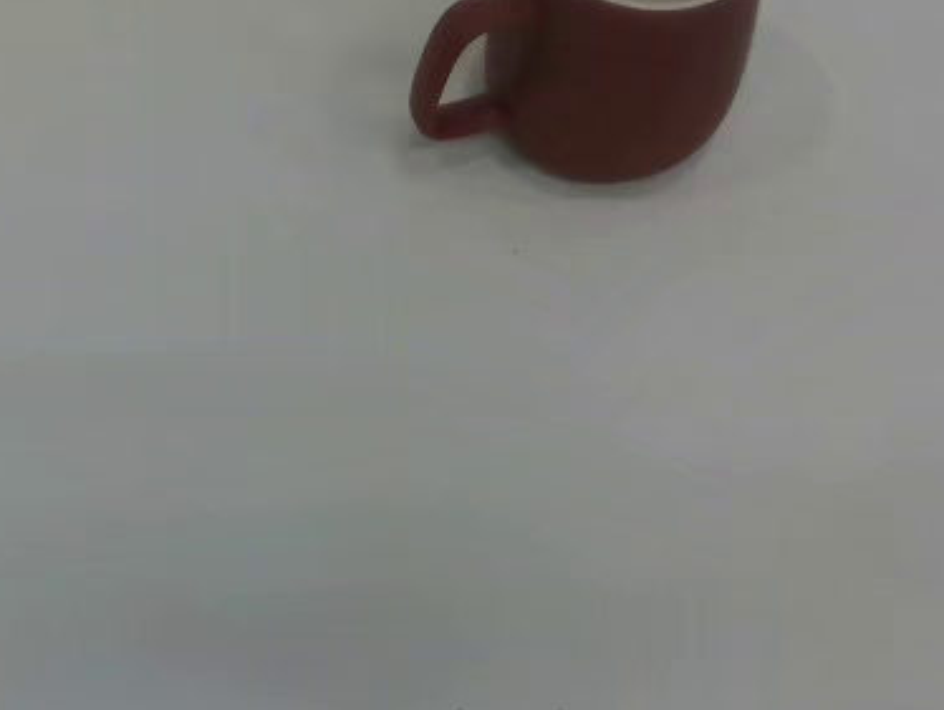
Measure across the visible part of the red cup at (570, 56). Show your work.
Actual span: about 11.0 cm
Edges: (422, 56), (745, 56)
Apparent span = 745 - 422 = 323 px
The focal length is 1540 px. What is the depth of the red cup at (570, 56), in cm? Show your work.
Depth = focal length * actual span / apparent span = 1540 * 11.0 / 323 = 52.4 cm
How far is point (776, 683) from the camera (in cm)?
49.0
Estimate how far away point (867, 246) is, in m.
0.560
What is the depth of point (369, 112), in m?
0.591
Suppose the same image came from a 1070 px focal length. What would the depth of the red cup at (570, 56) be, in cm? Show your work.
Depth = focal length * actual span / apparent span = 1070 * 11.0 / 323 = 36.4 cm
